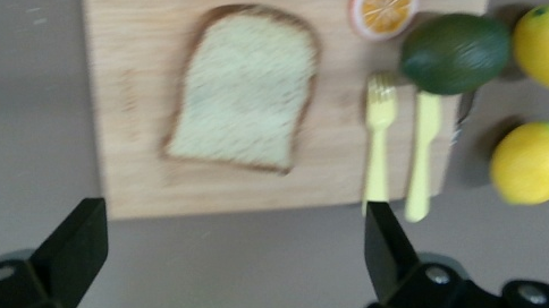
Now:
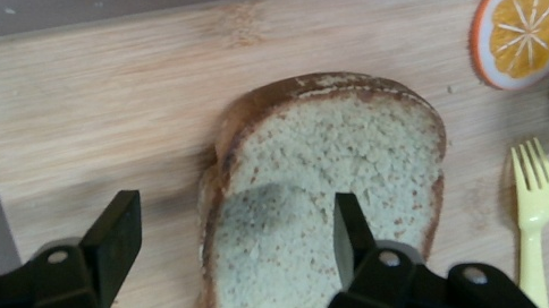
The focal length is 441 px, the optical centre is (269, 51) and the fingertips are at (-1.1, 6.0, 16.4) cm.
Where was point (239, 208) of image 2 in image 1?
[199, 62]
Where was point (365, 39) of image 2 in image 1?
out of view
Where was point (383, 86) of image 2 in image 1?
[289, 15]
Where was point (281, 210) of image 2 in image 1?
[221, 69]
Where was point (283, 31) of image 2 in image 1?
out of view
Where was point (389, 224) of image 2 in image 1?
[280, 94]
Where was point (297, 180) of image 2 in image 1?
[232, 56]
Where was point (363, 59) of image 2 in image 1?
[285, 2]
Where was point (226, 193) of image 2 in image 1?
[194, 52]
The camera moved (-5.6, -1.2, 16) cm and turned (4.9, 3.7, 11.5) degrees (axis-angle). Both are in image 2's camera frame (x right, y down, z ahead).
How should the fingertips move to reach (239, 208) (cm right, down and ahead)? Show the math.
Match in image 1: (199, 62)
Lens distortion: small
Corrected for the turn = (199, 62) rotated by (-4.9, -3.7, -11.5) degrees = (177, 117)
Parallax in y = 117 - 208 = -91 px
Pixels from centre = 117 - 51 = 66 px
Depth = (focal length · move down - pixels from centre · move ahead) / parallax = (441 · (-1.2) - 66 · 16) / (-91) = (-529.2 - 1056) / (-91) = -1585.2 / (-91) = 17.4 cm
Right of the camera = (x - centre x) · depth / focal length = (239 - 269) · 17.4 / 441 = -1.2 cm
Down from the camera = (y - centre y) · depth / focal length = (208 - 51) · 17.4 / 441 = 6.2 cm
From the fingertips = (right, down, depth) - fingertips = (-1.2, 6.2, 17.4) - (-1.1, 6.0, 16.4) = (-0.1, 0.2, 1.0) cm
Would closing now pinch that exact spot? maybe
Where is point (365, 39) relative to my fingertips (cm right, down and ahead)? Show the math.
Match in image 1: out of view, so can't triangulate
Estimated depth ≈ 18.7 cm
Right of the camera = (x - centre x) · depth / focal length = (365 - 269) · 18.7 / 441 = 4.1 cm
Down from the camera = (y - centre y) · depth / focal length = (39 - 51) · 18.7 / 441 = -0.5 cm
From the fingertips = (right, down, depth) - fingertips = (4.1, -0.5, 18.7) - (-1.1, 6.0, 16.4) = (5.2, -6.5, 2.3) cm
Would closing now pinch that exact spot? no
